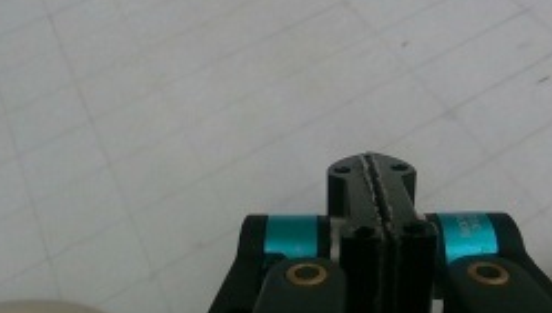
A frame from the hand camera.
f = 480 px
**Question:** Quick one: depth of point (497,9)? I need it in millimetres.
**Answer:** ~160 mm

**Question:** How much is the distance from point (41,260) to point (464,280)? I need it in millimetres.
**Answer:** ~114 mm

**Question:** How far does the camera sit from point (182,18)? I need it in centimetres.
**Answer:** ~17.9 cm

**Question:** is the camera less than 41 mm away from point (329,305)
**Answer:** no

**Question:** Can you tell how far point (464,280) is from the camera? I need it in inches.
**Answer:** ~2.5 in

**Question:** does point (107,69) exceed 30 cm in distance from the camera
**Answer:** no

